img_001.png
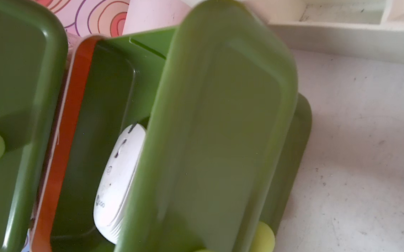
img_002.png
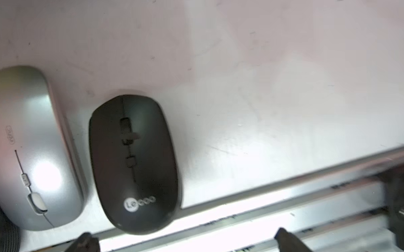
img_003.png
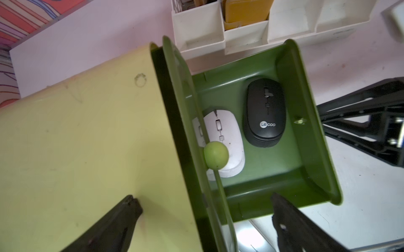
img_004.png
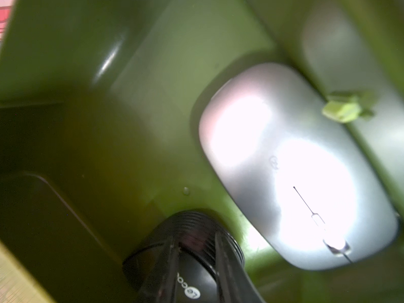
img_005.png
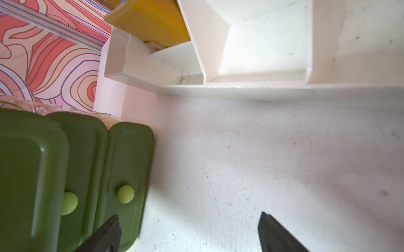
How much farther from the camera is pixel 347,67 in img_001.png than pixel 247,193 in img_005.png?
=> 2.5 centimetres
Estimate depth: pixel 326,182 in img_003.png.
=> approximately 17.4 centimetres
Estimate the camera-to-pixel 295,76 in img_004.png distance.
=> approximately 7.6 centimetres
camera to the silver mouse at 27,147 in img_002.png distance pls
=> approximately 13.8 centimetres
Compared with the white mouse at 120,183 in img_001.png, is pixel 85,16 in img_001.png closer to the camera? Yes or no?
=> no
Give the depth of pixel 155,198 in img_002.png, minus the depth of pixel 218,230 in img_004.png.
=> 4.0 centimetres
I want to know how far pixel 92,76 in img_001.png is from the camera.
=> approximately 24.8 centimetres
